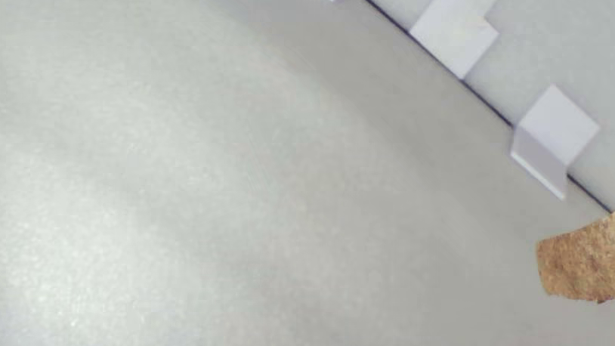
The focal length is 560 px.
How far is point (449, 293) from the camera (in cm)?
47.1
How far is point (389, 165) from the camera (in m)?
0.494
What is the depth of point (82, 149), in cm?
37.7
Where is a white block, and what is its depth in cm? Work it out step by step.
Pixel: (455, 33)
Opposite edges: (427, 8), (481, 56)
Size in the image = sqrt((481 - 427)^2 + (56 - 8)^2) = 72 px
Actual size ≈ 7.4 cm
Distance = focal length * actual size / size in the image = 560 * 7.4 / 72 = 57.6 cm
